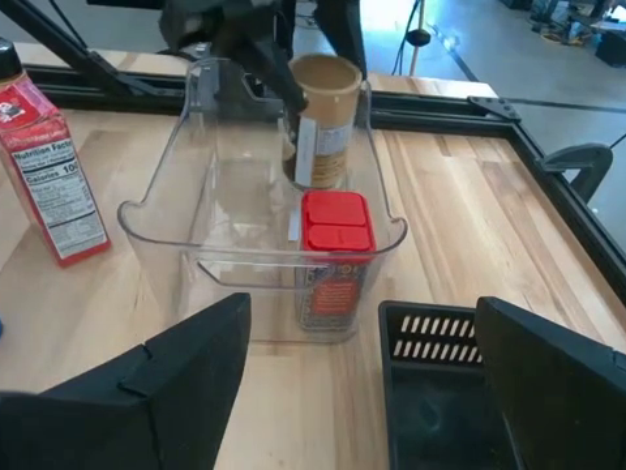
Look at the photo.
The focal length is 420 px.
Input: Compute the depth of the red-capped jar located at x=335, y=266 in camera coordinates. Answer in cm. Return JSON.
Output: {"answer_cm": 24.7}
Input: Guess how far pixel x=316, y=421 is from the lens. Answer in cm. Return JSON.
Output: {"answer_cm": 27.2}
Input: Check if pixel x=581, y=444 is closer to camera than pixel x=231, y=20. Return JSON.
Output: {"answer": true}
